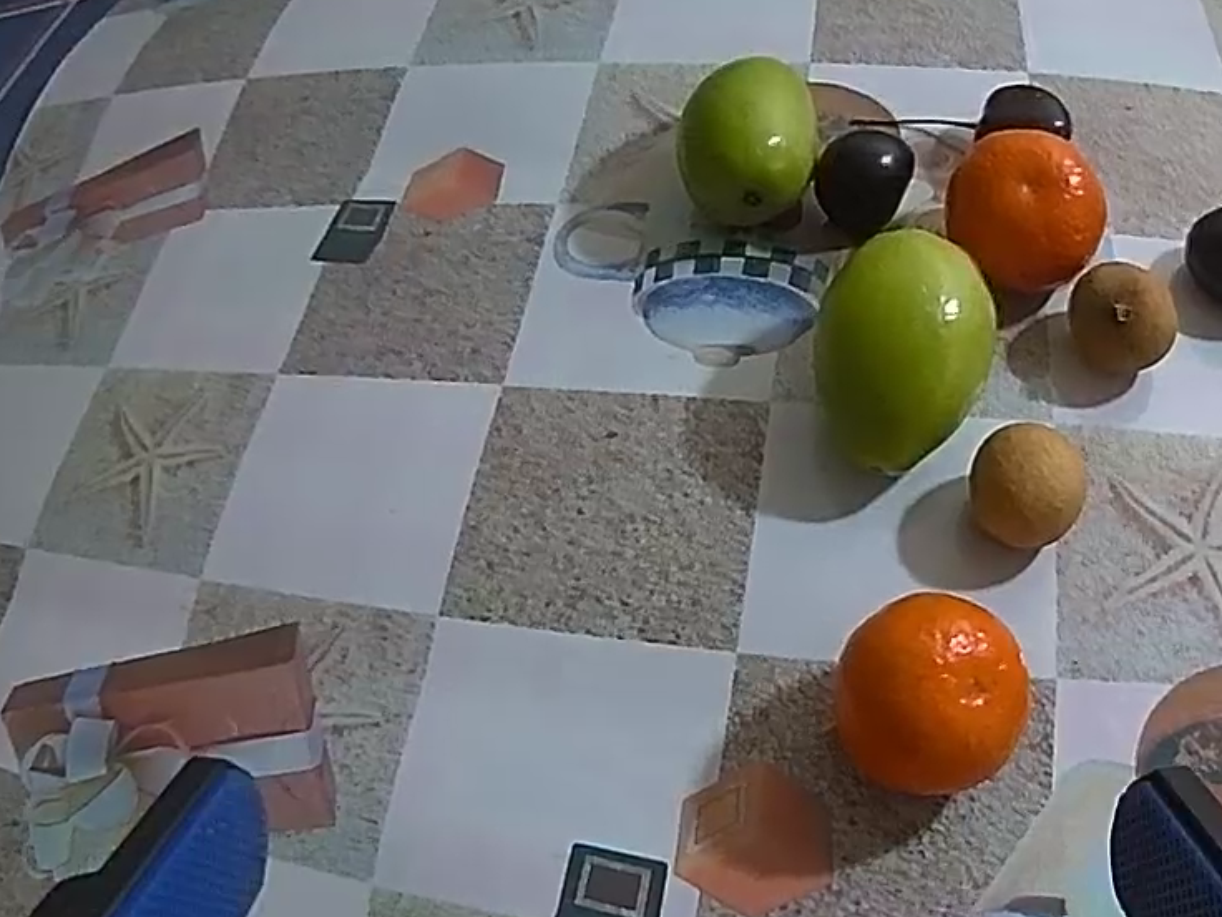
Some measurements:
(1) Judging by the image, how wide do you think the green apple @ column 907, row 321 is?
a. 0.021 metres
b. 0.037 metres
Solution: b
